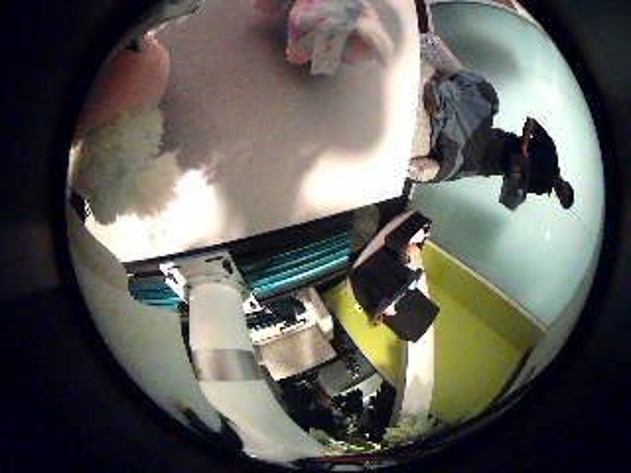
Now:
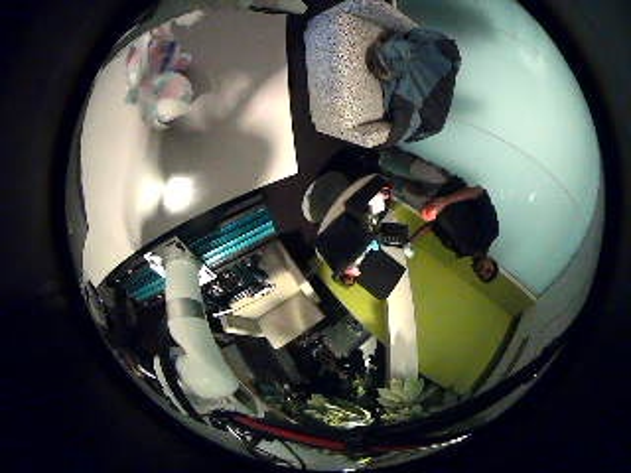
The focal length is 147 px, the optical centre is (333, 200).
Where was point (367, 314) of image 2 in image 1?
[381, 354]
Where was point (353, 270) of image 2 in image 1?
[390, 309]
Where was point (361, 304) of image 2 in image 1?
[376, 343]
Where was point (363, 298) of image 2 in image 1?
[380, 337]
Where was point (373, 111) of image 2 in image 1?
[421, 147]
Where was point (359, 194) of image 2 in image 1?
[402, 229]
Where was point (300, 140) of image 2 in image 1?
hidden
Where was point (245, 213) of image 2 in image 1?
[328, 235]
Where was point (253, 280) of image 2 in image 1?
[288, 313]
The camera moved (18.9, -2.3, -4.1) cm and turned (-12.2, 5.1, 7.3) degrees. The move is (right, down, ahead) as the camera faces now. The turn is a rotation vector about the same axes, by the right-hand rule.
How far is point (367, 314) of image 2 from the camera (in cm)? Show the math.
Match in image 1: (381, 354)
Lens distortion: too large to triangulate
Estimated depth ≈ 143.0 cm
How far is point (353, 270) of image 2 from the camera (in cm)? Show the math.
Match in image 1: (390, 309)
Lens distortion: too large to triangulate
Estimated depth ≈ 86.2 cm
